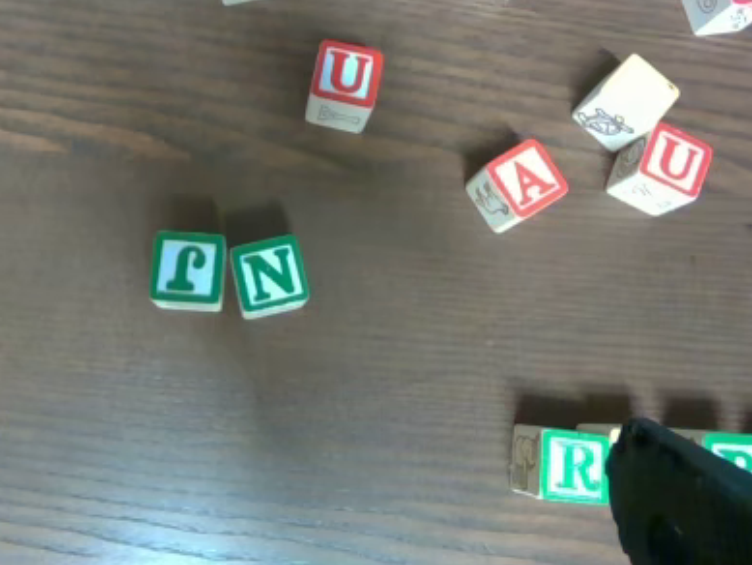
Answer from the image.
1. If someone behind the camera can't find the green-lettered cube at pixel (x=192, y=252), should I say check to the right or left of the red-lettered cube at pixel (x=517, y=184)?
left
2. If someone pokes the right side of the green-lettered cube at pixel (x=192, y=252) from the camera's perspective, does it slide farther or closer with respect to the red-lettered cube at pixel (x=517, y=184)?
farther
